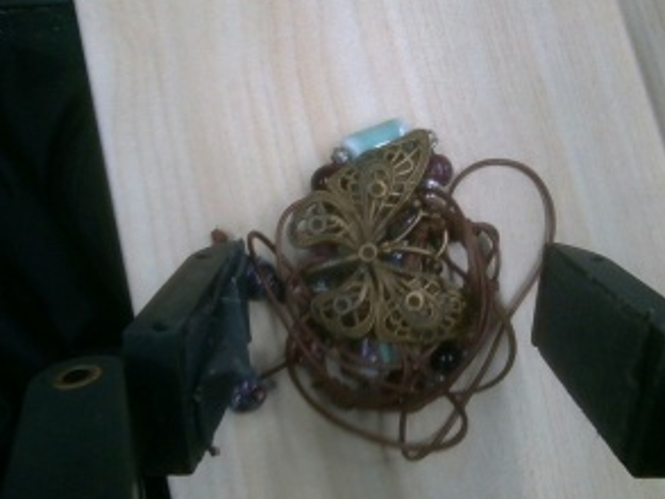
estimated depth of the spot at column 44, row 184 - 208 mm
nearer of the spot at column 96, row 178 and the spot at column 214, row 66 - The spot at column 214, row 66
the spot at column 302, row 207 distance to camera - 109 mm
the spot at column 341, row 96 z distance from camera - 121 mm
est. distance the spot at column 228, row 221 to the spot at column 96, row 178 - 129 mm
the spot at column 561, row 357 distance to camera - 86 mm
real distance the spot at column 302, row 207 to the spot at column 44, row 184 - 152 mm
